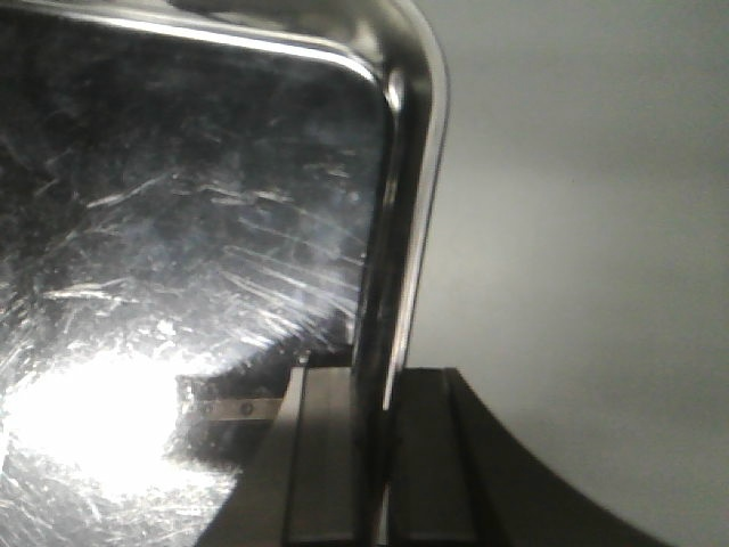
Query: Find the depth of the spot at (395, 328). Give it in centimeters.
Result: 12.4 centimeters
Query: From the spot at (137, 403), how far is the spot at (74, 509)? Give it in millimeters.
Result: 31 millimeters
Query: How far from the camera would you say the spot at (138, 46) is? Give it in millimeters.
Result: 147 millimeters
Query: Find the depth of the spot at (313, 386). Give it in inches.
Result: 4.4 inches
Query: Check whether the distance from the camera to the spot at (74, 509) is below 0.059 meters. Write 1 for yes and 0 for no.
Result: 0
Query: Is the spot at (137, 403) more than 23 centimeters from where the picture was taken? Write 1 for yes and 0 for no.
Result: 0
